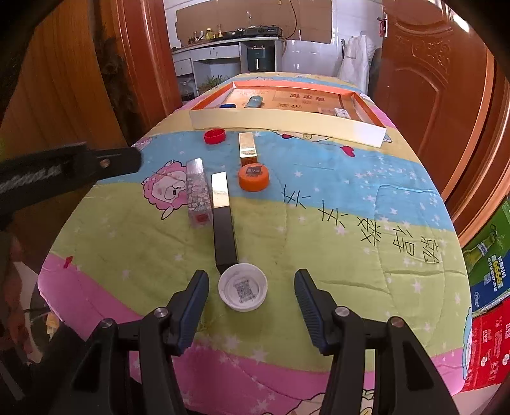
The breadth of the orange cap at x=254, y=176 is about 2.8 centimetres.
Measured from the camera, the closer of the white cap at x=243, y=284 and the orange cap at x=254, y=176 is the white cap.
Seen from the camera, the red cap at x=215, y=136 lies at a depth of 25.4 centimetres.
